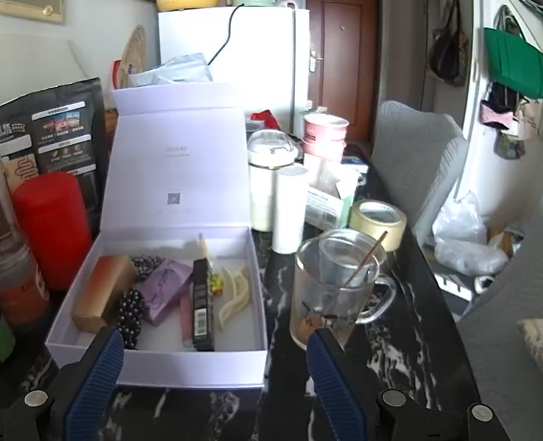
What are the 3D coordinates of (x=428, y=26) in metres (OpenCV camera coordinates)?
(1.524, -1.781, 2.380)

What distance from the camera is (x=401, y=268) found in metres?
0.500

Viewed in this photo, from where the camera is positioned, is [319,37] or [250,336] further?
[319,37]

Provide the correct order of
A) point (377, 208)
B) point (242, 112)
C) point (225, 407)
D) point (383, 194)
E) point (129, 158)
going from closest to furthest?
point (225, 407), point (129, 158), point (242, 112), point (377, 208), point (383, 194)

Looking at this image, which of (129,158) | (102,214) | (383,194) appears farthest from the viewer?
(383,194)

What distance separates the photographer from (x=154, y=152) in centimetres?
48.8

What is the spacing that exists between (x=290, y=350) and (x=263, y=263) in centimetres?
16.5

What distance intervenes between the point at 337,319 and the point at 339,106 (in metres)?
3.841

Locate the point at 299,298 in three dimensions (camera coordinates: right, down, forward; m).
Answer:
(0.029, 0.077, 0.320)

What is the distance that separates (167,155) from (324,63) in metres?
3.602

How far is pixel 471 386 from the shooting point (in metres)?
0.303

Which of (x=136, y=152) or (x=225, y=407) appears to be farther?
(x=136, y=152)

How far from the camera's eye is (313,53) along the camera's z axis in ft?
11.408

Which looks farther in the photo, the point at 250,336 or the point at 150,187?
the point at 150,187

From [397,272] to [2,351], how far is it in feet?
1.847

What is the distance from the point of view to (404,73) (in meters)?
2.841

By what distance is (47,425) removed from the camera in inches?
2.17

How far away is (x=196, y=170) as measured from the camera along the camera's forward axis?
1.584 ft

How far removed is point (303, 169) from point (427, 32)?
2.989 metres

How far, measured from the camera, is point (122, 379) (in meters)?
0.278

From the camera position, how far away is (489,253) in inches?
61.11

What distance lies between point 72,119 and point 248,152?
0.924ft

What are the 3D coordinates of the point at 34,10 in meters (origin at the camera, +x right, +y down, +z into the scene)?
(-0.445, -0.444, 0.426)
